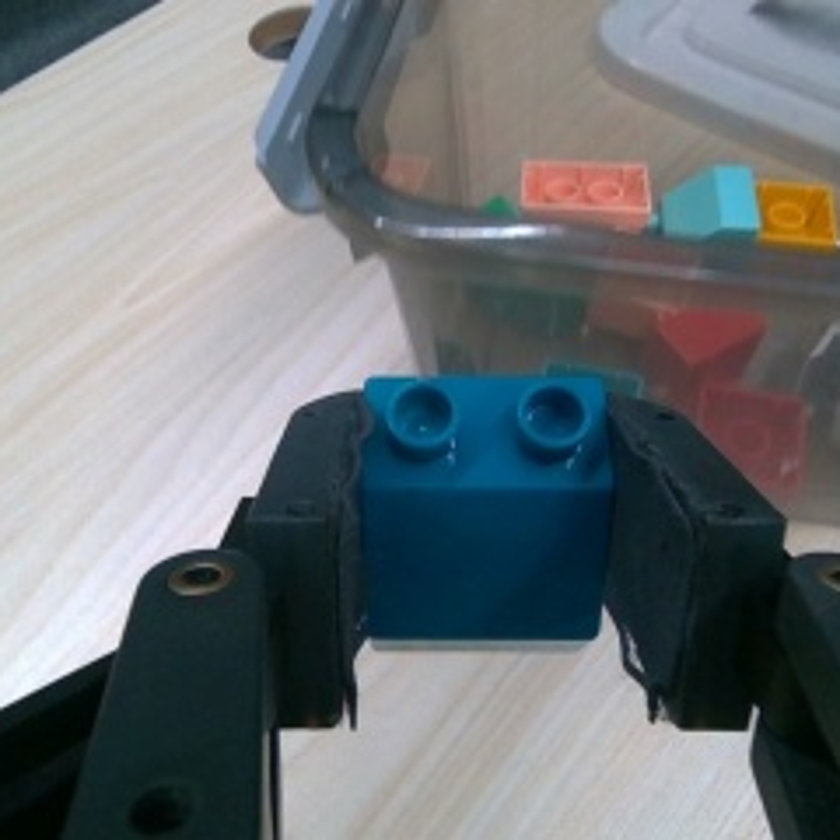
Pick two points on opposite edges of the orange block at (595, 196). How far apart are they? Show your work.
Physical size ≈ 4.7 cm
Edges: (523, 196), (649, 196)
Size in pixels = 649 - 523 = 126 px
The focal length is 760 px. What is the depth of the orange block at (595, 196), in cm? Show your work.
Depth = focal length × physical size / size in pixels = 760 × 4.7 / 126 = 28.3 cm
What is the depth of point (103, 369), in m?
0.294
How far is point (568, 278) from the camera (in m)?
0.141
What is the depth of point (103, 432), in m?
0.278
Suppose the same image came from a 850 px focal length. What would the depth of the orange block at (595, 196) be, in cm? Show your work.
Depth = focal length × physical size / size in pixels = 850 × 4.7 / 126 = 31.7 cm
